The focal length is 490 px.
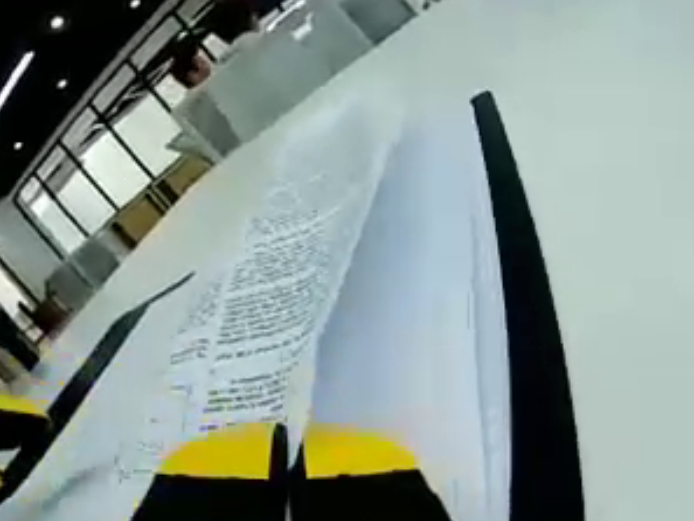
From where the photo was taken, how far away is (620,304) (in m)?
0.124

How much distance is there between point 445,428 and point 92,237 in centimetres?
573.5

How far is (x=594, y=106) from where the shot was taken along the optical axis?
213mm

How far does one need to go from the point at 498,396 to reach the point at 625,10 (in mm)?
289

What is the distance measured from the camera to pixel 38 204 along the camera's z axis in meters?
4.825

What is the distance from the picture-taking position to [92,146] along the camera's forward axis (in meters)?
4.846

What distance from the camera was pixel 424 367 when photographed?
0.529 ft

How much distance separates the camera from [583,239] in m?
0.155

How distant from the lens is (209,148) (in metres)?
1.989

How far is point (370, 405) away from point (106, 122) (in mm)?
5558

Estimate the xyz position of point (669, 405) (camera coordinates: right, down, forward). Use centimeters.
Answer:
(7.4, 3.5, 9.2)

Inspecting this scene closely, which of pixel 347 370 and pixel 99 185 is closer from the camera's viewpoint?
pixel 347 370

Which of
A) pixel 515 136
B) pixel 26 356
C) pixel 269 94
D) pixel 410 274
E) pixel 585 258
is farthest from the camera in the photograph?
pixel 269 94

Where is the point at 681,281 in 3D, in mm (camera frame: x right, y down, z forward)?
(92, 8, 113)

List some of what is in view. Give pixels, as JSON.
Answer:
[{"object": "lifting page", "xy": [274, 279]}]

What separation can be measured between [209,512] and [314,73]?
1.342 metres

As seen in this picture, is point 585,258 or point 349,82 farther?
point 349,82

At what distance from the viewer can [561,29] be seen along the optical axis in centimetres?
32.3
